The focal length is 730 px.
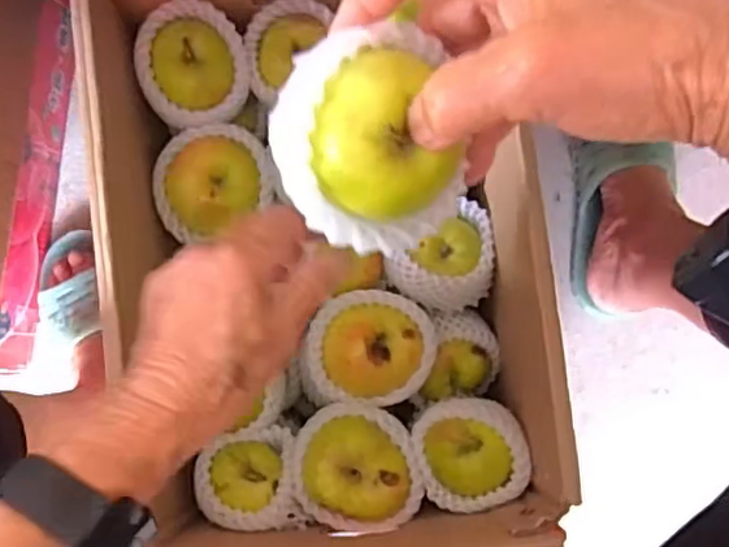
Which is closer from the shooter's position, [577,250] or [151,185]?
[151,185]

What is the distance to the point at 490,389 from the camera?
1.992 feet

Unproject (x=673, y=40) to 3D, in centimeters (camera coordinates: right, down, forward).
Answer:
(8.3, -6.2, 20.8)

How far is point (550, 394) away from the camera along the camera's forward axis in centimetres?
44.8

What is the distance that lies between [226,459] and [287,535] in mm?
70

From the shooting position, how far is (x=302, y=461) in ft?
1.687

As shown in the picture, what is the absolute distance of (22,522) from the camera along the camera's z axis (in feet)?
0.873

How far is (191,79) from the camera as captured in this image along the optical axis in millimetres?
550

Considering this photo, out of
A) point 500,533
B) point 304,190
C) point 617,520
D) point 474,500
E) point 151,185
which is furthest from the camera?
point 617,520

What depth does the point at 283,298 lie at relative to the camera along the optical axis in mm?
337

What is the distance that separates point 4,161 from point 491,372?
0.427 metres

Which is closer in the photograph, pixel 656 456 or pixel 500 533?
pixel 500 533

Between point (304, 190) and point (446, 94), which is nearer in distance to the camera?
point (446, 94)

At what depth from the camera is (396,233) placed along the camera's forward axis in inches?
11.17

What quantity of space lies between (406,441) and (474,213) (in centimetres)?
18.2

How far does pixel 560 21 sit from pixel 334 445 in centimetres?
35.1

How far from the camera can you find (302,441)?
1.714ft

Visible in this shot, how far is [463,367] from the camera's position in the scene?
1.867 feet

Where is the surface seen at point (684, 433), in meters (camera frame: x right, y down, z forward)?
(0.292, 0.149, 0.681)

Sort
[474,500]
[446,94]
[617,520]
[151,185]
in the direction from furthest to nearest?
[617,520], [151,185], [474,500], [446,94]

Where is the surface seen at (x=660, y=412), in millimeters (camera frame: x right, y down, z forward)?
(274, 132, 690)

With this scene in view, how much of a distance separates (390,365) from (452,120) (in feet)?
1.043

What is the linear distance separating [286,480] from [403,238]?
0.941 ft
